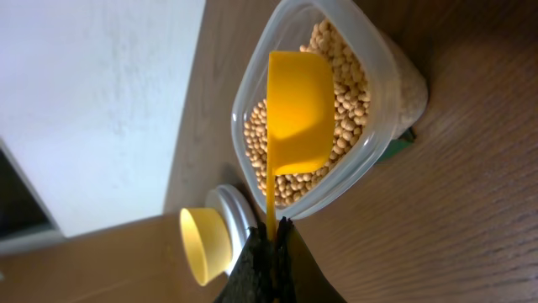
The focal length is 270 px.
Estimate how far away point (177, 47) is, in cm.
51.4
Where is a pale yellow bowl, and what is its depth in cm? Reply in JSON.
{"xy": [204, 231], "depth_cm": 38.1}
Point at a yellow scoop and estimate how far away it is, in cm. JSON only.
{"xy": [299, 72], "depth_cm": 11.9}
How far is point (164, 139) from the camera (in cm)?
73.3
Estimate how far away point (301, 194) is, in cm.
20.3
